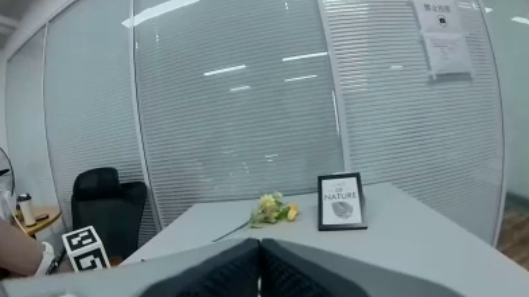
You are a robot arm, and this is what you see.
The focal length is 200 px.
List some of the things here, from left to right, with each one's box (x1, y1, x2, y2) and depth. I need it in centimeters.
- black office chair: [71, 168, 147, 259]; 96.4 cm
- yellow flower bouquet: [249, 192, 299, 228]; 71.8 cm

